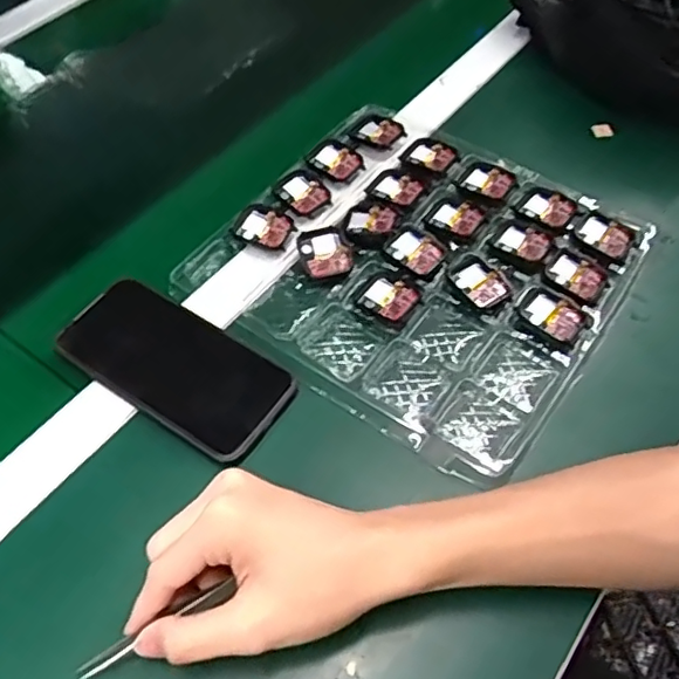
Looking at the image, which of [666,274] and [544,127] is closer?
[666,274]

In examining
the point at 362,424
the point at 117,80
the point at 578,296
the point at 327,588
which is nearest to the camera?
the point at 327,588

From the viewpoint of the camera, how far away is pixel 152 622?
349 millimetres

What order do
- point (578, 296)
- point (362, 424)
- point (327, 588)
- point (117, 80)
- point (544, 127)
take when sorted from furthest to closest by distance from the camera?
point (117, 80) → point (544, 127) → point (578, 296) → point (362, 424) → point (327, 588)

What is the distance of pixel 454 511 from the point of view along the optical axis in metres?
0.37

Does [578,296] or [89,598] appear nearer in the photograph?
[578,296]

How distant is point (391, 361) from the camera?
474 mm

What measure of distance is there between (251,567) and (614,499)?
0.20 meters

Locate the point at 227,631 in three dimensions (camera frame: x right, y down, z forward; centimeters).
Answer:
(-5.4, 14.2, 33.2)

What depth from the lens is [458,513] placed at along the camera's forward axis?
36.8 centimetres

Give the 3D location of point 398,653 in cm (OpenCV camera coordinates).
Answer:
(3.2, 16.9, 36.7)

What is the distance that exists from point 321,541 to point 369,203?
29.6 centimetres

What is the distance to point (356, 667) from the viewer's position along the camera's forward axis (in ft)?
1.20

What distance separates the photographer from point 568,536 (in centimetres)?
35.4

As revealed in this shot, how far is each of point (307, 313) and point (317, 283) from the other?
28 mm

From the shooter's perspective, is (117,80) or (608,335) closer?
(608,335)

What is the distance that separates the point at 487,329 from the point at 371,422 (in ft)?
0.36

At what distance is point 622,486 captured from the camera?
38.2 cm

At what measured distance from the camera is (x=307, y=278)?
1.679 ft

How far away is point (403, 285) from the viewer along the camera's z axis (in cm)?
49.6

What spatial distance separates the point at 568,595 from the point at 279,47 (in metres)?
1.08

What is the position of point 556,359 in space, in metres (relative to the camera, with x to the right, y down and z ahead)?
(0.149, 0.014, 0.468)

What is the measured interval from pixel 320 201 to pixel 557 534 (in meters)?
0.32
